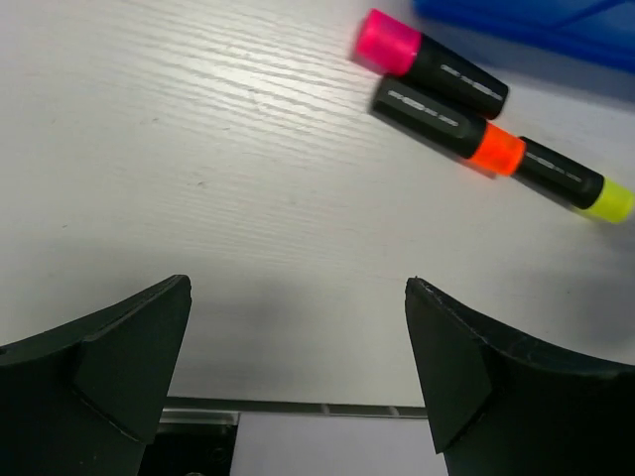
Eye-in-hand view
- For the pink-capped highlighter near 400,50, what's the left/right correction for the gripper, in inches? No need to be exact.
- right: 2 in
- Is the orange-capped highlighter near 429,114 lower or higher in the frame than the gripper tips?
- higher
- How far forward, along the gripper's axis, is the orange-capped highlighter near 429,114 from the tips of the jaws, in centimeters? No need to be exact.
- 13 cm
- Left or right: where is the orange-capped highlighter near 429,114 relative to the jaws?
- right
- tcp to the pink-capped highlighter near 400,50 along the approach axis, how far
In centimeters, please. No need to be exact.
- 14 cm
